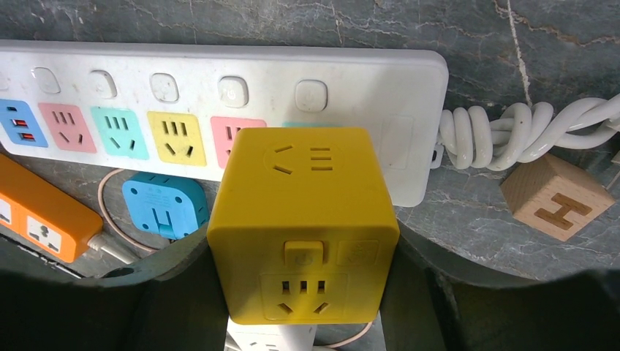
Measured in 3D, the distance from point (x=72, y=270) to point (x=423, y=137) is 41.9 centimetres.
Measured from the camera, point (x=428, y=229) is 21.3 centimetres away.
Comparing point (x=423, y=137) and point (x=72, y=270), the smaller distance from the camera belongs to point (x=423, y=137).
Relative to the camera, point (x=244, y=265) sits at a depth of 10.1 centimetres.
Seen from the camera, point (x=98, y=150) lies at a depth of 21.1 centimetres.
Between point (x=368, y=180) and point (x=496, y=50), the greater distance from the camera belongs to point (x=496, y=50).
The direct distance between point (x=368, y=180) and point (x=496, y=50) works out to 10.2 centimetres.
